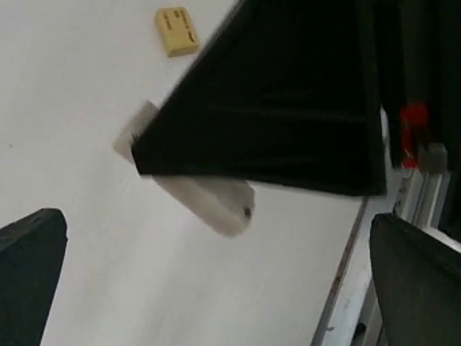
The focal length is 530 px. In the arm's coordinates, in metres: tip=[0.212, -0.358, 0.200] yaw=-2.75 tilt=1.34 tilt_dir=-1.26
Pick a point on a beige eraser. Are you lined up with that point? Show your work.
Beige eraser: at (174, 23)
Spot straight below the gripper: (122, 316)
Error right in the image ≈ 0.014 m
Error up in the image ≈ 0.194 m
Image right, in the arm's axes = (cos(yaw), sin(yaw)) = (cos(-2.75), sin(-2.75)) = (-0.924, -0.382)
Image up, in the arm's axes = (-sin(yaw), cos(yaw)) = (0.382, -0.924)
Move = error right · image right + error up · image up = 0.014 · (-0.924, -0.382) + 0.194 · (0.382, -0.924) = (0.061, -0.185) m
Goal = tip + move = (0.212, -0.358) + (0.061, -0.185) = (0.273, -0.543) m
Length of the move = √(0.061² + (-0.185)²) = 0.195 m
Lined up (within 0.02 m)? 0.195 ≥ 0.02, so no
